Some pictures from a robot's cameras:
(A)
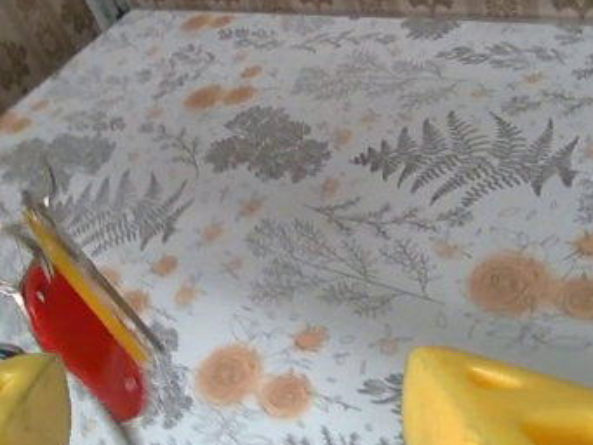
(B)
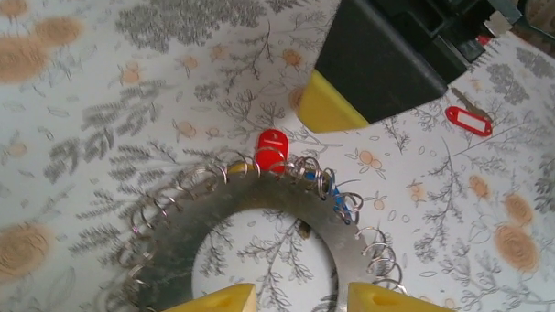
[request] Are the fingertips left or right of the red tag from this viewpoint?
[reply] Left
